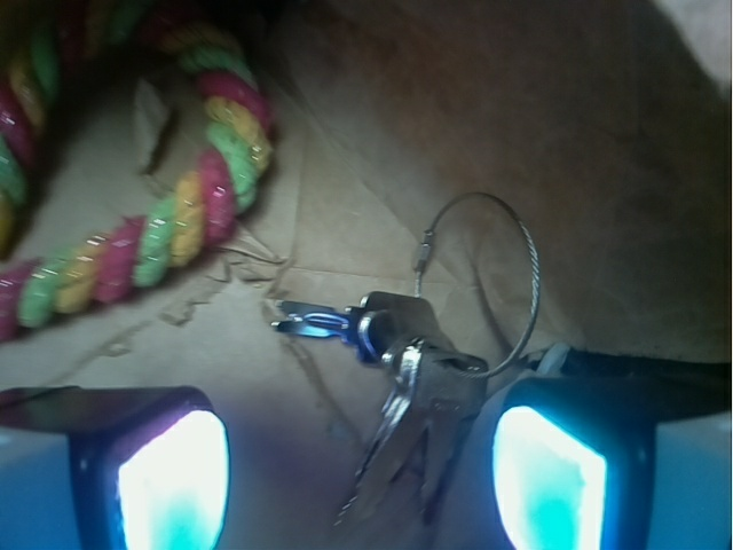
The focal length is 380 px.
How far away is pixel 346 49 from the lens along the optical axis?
0.119 m

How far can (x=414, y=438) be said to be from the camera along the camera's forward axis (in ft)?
0.362

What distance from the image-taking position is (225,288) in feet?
0.380

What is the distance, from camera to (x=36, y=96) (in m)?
0.096

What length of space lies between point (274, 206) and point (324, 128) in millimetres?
35

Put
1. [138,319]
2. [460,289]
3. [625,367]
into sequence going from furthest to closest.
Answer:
[460,289]
[138,319]
[625,367]

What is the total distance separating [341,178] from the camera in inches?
5.27

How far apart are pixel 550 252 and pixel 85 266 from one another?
12.3 cm

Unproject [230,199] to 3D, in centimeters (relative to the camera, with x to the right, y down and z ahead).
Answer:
(-3.3, -2.3, 10.5)

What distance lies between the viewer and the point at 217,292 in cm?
11.5

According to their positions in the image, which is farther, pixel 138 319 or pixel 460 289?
pixel 460 289

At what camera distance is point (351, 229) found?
12.9cm

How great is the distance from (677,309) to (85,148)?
16.4 centimetres

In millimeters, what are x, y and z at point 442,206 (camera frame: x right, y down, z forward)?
(32, -25, 127)

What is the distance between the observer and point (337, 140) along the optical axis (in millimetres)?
135

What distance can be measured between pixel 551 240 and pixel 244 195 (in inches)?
3.37

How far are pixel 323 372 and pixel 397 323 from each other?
27mm

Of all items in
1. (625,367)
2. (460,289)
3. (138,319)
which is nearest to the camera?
(625,367)

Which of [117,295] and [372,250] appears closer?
[117,295]

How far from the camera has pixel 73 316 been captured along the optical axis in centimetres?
10.4

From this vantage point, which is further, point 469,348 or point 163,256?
point 469,348

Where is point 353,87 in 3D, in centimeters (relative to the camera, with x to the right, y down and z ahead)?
(0.2, -6.6, 12.7)

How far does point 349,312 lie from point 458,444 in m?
0.052
